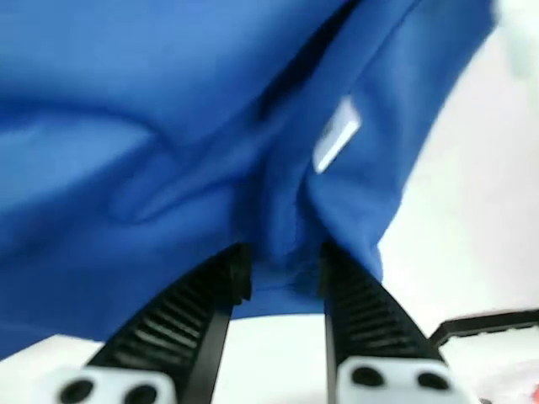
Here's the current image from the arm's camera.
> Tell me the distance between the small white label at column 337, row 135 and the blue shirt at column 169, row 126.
5.3 centimetres
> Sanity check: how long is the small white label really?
2.4 centimetres
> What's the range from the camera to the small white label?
12.3 centimetres
